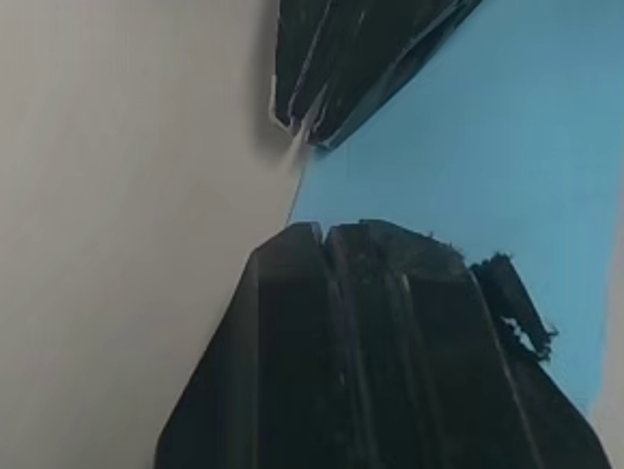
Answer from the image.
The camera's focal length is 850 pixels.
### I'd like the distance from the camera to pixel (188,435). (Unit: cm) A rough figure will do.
Roughly 7 cm

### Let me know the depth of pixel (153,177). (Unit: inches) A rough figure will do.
Roughly 4 in

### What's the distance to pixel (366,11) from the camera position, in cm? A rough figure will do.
Roughly 9 cm

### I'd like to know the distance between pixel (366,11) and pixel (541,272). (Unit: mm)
Roughly 35 mm

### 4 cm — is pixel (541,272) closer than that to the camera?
No

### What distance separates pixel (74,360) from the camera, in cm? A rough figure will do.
Roughly 9 cm

